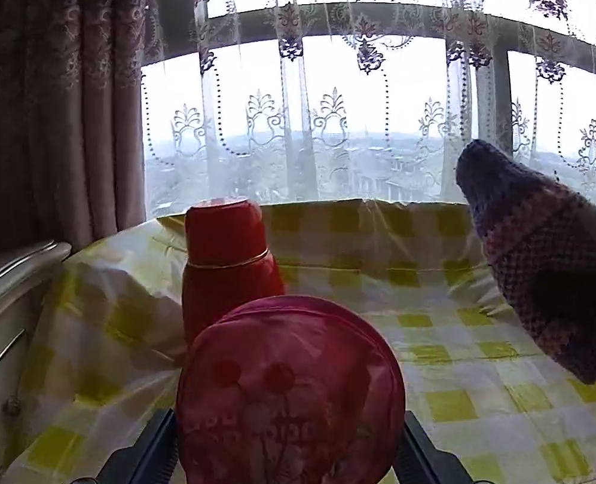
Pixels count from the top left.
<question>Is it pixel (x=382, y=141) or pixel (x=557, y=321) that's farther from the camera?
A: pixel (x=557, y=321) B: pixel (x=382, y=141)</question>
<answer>B</answer>
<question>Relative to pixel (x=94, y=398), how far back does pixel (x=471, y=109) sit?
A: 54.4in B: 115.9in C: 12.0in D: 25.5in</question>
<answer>C</answer>
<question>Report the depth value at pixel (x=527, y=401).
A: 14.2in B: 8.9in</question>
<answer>A</answer>
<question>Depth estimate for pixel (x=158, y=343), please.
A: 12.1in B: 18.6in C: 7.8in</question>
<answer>B</answer>
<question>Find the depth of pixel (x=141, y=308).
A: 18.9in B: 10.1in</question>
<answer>A</answer>
